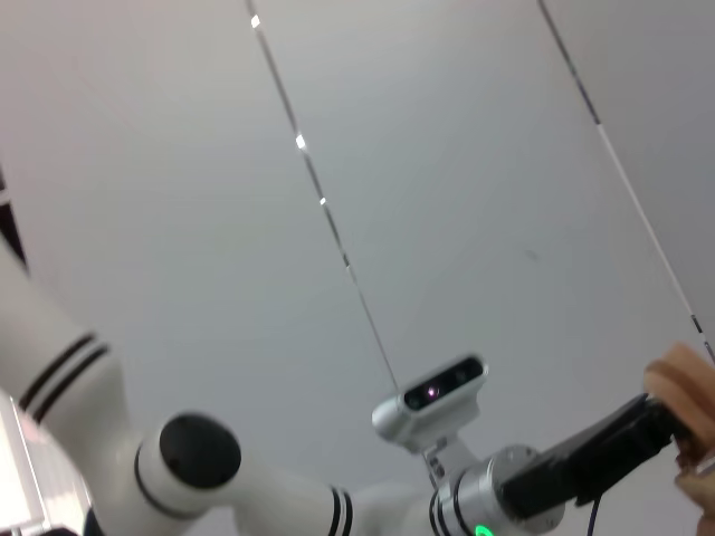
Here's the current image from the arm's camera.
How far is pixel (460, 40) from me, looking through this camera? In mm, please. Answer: Depth: 1016 millimetres.
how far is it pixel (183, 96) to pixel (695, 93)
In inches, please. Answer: Around 28.6 inches, point to point.
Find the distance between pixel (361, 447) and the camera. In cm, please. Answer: Its depth is about 89.4 centimetres.
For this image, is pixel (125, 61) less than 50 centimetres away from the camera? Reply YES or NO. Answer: NO
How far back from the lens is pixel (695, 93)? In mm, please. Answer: Approximately 949 millimetres.
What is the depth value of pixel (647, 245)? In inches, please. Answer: About 37.6 inches from the camera.
